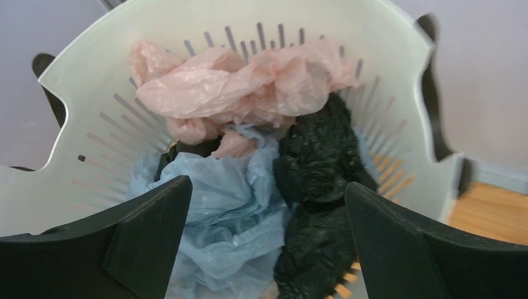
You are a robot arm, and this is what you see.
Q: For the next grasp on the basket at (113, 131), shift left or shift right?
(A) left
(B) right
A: A
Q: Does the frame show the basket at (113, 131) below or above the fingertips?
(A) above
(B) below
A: A
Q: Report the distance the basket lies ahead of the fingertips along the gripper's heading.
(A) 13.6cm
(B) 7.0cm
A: A
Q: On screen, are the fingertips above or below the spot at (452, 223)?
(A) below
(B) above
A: B
